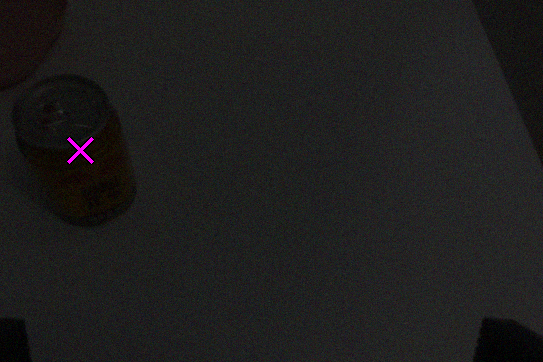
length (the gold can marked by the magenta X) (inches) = 4
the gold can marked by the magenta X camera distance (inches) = 14
